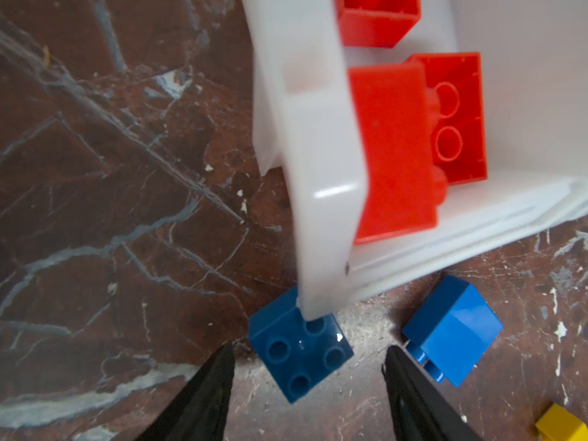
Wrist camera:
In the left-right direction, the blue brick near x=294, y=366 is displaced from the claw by 0.005 metres to the left.
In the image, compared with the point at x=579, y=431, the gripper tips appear higher.
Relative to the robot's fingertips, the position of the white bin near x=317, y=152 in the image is higher.
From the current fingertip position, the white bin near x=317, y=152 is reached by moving 0.001 metres to the right, 0.080 metres up and 0.027 metres back.
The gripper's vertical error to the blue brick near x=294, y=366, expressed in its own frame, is 0.004 metres down.
